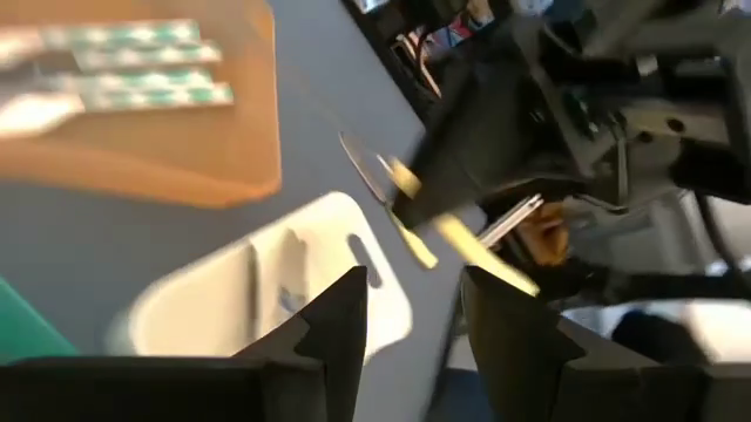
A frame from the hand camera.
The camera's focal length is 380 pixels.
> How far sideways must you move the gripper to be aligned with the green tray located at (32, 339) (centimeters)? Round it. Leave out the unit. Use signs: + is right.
-18
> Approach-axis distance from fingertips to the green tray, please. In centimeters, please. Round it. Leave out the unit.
5
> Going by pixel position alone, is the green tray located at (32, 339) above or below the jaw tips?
below
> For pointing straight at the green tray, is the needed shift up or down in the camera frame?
down
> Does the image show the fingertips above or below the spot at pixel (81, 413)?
above
